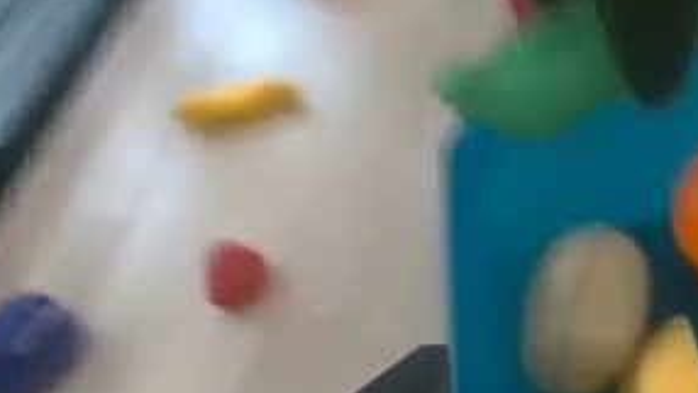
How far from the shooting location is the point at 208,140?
1.406 ft

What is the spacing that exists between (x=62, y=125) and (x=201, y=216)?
14.0cm

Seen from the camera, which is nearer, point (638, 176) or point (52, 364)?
point (638, 176)

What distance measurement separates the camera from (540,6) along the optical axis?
22.2 centimetres

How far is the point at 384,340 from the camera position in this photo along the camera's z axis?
31.0 centimetres

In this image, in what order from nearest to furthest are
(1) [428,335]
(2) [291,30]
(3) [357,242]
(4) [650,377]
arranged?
(4) [650,377] < (1) [428,335] < (3) [357,242] < (2) [291,30]

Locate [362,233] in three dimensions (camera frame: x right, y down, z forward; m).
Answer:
(0.007, 0.016, 0.347)

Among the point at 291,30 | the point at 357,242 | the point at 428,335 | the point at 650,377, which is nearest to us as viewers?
the point at 650,377

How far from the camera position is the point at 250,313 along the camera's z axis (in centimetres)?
34.8

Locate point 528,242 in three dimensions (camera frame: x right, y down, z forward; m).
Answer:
(0.063, 0.016, 0.274)

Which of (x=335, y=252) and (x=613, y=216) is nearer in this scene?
(x=613, y=216)

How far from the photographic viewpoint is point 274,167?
0.396m

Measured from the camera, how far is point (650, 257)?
0.275 meters

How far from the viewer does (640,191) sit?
0.274 meters

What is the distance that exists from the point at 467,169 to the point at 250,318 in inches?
5.25

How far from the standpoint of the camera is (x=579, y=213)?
0.920 feet

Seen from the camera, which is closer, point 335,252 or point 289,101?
point 335,252

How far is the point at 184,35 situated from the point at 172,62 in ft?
0.071

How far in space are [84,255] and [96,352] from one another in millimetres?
62

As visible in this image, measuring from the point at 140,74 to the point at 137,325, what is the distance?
0.176m

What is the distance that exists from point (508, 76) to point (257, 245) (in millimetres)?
193

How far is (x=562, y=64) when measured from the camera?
7.83 inches

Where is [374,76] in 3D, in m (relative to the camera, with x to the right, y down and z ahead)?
(0.014, -0.058, 0.406)
